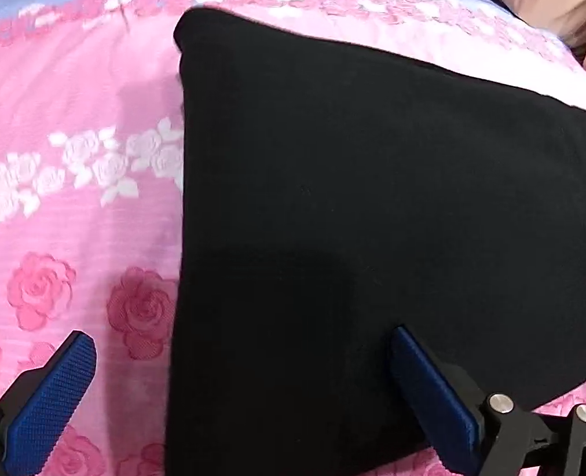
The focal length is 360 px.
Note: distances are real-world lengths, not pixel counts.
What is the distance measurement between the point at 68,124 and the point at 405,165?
199 millimetres

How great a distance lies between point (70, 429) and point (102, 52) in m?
0.278

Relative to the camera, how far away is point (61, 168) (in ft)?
0.550

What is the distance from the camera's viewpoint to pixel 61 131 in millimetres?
183

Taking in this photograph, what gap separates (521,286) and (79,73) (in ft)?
1.046

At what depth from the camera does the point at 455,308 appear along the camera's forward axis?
0.420ft

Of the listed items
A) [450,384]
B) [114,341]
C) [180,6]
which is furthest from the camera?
[180,6]

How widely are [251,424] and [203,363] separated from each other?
2.5 centimetres

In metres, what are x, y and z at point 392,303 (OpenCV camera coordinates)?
(0.036, 0.023, 0.123)

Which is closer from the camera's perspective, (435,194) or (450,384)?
(450,384)

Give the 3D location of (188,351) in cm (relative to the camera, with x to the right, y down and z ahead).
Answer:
(-3.2, 3.6, 10.5)

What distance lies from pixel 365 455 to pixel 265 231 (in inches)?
3.42

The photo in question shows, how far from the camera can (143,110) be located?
0.201 m

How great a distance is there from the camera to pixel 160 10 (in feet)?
0.956

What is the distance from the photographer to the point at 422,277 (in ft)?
0.424

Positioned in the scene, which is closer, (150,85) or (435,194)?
(435,194)

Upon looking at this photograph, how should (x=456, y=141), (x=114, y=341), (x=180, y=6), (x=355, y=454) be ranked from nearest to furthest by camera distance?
(x=355, y=454) → (x=114, y=341) → (x=456, y=141) → (x=180, y=6)

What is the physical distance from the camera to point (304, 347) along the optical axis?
0.111 metres

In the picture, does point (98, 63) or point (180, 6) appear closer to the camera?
point (98, 63)

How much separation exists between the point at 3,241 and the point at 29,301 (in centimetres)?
4.2

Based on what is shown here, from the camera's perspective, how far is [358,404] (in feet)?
0.355

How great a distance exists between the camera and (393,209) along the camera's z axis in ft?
0.448

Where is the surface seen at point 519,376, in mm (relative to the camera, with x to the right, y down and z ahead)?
(102, 60, 125)
